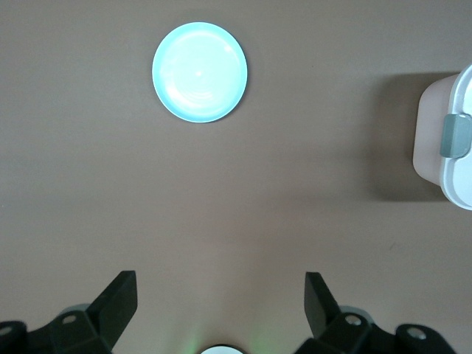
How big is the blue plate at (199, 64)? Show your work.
True span ≈ 18.5 cm
Edge pixels: (165, 37), (234, 107)
Apparent span = √((234 - 165)² + (107 - 37)²) = 98 px
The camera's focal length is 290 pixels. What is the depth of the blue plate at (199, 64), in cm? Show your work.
Distance from the camera = focal length · true span / apparent span = 290 · 18.5 / 98 = 54.7 cm
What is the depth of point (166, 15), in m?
0.549
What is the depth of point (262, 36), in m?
0.548
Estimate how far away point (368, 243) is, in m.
0.624
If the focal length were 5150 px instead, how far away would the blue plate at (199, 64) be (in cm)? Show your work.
Distance from the camera = focal length · true span / apparent span = 5150 · 18.5 / 98 = 972.2 cm
